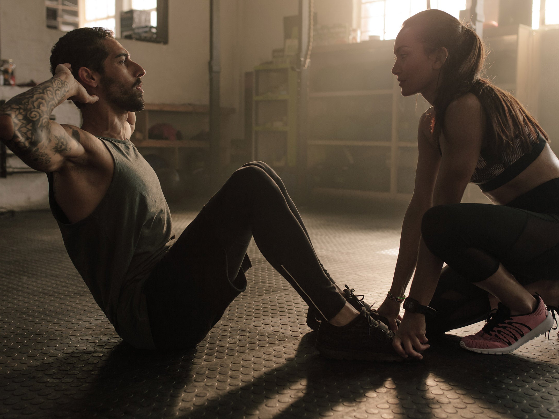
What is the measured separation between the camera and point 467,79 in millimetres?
1516

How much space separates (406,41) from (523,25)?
431 centimetres

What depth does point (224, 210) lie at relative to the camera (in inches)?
56.7

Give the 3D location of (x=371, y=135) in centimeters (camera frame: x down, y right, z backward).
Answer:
(-85, 105, -632)

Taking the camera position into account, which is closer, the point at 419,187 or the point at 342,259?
the point at 419,187

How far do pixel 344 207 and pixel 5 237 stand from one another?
320 cm

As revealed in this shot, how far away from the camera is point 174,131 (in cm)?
710

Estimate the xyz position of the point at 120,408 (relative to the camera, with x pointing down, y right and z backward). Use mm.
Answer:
(465, -371, -1307)

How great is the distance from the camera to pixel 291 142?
7.10m

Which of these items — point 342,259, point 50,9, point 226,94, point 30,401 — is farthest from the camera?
point 226,94

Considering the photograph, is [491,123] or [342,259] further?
[342,259]

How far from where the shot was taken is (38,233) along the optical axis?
4.15m

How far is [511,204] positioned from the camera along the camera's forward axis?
1.65 meters

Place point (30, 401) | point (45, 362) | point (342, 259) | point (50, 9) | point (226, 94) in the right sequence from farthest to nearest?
point (226, 94) → point (50, 9) → point (342, 259) → point (45, 362) → point (30, 401)

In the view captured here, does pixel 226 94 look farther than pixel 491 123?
Yes

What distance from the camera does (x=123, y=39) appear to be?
22.9 ft

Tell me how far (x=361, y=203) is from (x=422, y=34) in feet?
15.3

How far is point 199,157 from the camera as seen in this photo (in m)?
7.23

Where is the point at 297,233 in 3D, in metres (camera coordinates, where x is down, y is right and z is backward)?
(0.06, 0.05, -1.42)

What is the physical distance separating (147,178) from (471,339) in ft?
3.49

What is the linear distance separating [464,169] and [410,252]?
0.37 m

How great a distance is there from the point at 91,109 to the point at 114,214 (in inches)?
14.1

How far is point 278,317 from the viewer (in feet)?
6.72
